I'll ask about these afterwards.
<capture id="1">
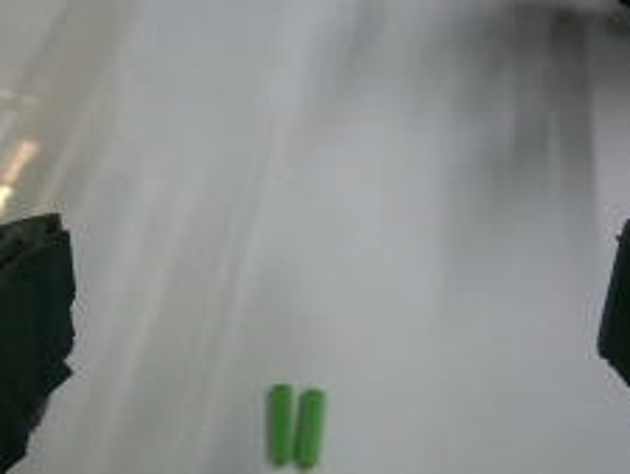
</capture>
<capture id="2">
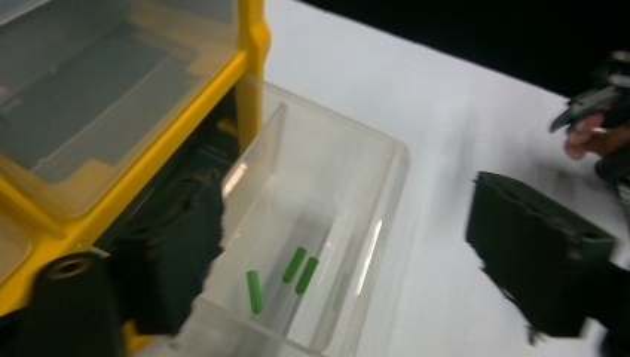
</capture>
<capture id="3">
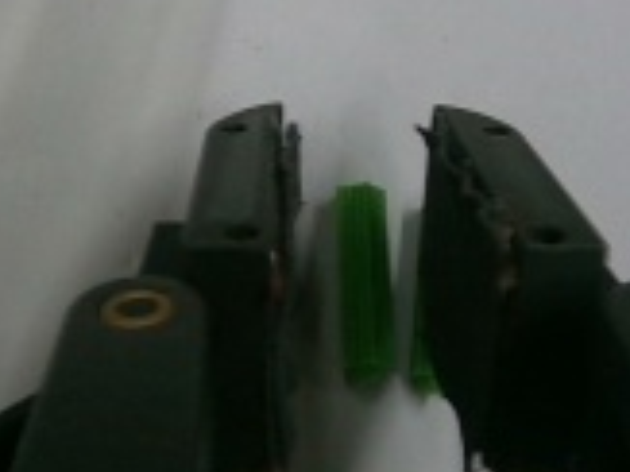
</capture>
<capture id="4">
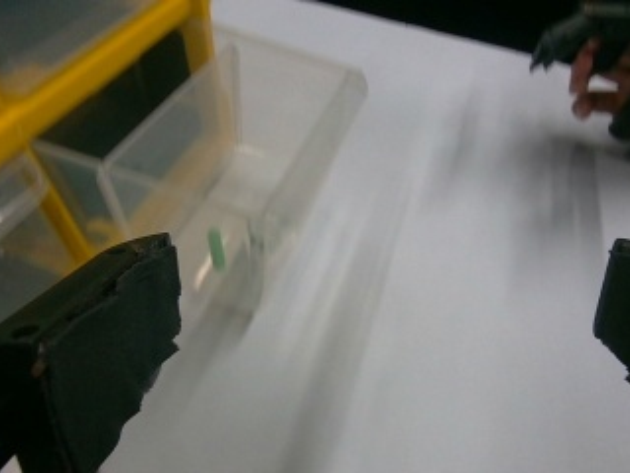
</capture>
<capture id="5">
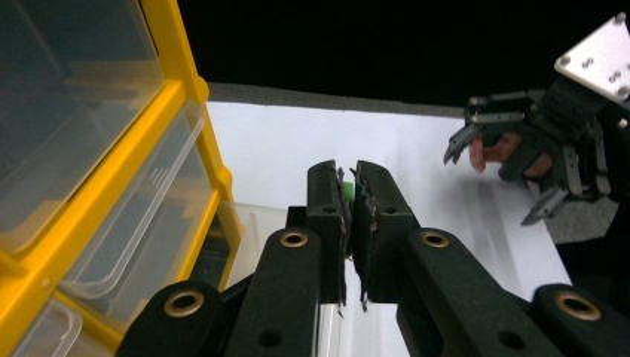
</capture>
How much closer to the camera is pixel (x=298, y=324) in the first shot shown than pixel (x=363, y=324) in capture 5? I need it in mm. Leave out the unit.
79
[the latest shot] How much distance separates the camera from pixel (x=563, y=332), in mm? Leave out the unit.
52
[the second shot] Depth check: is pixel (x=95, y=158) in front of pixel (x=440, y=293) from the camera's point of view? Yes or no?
yes
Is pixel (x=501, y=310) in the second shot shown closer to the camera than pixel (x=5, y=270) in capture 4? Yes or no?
no
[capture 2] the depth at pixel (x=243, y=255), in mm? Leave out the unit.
232
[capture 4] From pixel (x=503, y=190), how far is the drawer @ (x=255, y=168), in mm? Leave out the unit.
192
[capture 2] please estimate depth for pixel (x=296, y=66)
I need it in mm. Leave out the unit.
361
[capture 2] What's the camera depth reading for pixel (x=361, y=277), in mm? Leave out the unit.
130
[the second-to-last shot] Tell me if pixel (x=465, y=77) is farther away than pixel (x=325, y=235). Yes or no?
yes
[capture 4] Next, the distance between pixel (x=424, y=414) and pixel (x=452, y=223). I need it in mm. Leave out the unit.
137
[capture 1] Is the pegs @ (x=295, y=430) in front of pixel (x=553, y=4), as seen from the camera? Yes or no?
yes
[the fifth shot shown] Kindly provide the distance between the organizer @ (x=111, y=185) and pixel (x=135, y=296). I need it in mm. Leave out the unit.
71
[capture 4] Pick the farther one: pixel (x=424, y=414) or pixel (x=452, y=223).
pixel (x=452, y=223)
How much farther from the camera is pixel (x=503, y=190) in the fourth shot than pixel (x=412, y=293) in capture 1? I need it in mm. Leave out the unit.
88
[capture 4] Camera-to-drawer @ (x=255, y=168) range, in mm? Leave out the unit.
319
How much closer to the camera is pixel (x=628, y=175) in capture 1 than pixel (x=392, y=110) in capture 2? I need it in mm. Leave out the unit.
58
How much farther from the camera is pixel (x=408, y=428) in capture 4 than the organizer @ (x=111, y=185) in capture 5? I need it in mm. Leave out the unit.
76
